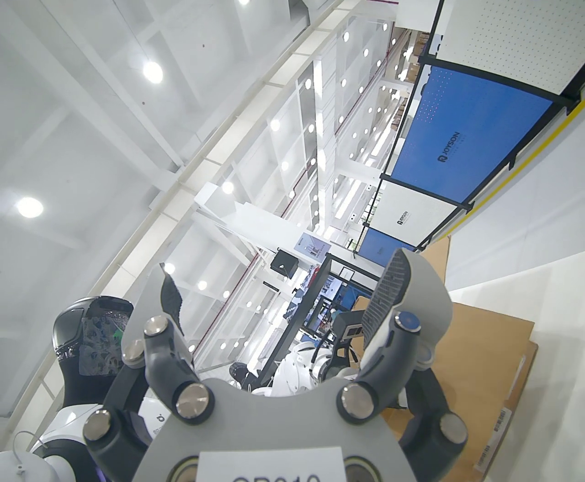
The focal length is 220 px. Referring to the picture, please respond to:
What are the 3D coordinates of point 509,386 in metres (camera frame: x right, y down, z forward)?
(0.310, 0.201, 0.286)

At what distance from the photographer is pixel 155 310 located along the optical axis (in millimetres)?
87

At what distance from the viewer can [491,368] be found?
12.00 inches

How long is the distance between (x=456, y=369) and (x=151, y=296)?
1.384 ft

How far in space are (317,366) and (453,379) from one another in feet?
0.683

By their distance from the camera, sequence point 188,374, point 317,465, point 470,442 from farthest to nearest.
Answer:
point 470,442, point 188,374, point 317,465

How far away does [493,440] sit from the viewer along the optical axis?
289 millimetres

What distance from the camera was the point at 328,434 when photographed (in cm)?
5.1

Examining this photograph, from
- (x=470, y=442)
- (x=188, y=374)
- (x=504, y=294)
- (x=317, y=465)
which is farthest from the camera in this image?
(x=504, y=294)

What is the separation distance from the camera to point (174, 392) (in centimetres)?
6.1

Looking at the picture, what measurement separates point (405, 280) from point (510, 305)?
0.550m

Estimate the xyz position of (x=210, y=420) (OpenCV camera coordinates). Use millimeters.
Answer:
(-19, 44, 53)

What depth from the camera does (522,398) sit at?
29.4 centimetres

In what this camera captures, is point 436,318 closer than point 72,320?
Yes

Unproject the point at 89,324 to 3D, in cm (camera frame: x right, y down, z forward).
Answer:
(-48.2, 19.7, 51.2)

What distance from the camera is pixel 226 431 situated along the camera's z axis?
5.2 centimetres

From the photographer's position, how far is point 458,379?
12.41 inches

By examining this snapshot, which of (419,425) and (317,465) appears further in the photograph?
(419,425)

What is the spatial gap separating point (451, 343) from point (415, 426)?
0.363 m

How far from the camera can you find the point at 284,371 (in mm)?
454

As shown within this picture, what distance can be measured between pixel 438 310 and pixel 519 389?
0.416 meters

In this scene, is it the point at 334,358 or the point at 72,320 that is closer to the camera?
the point at 334,358
